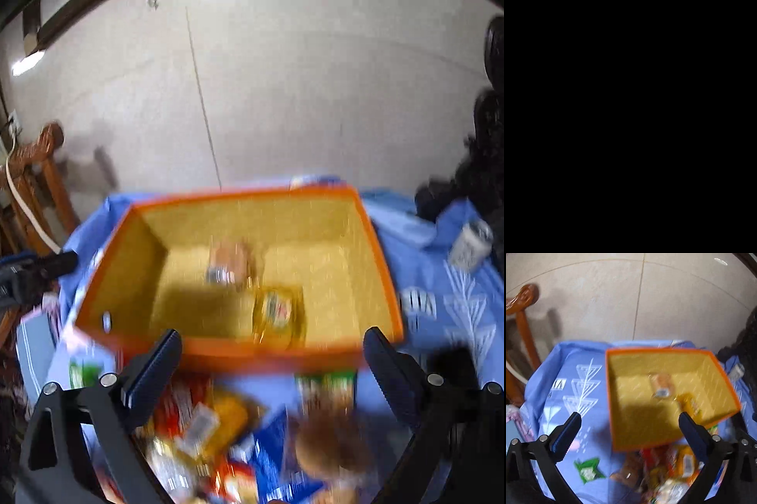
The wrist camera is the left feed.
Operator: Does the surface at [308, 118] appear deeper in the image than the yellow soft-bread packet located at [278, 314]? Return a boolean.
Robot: true
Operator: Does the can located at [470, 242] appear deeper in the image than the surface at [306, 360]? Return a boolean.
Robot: true
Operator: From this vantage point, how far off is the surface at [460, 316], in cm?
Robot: 24.9 cm
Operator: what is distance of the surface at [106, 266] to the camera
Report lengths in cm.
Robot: 27.7 cm
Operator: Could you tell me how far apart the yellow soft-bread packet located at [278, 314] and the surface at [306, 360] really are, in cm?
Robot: 10.9 cm
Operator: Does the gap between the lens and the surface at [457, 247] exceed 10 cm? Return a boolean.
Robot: true
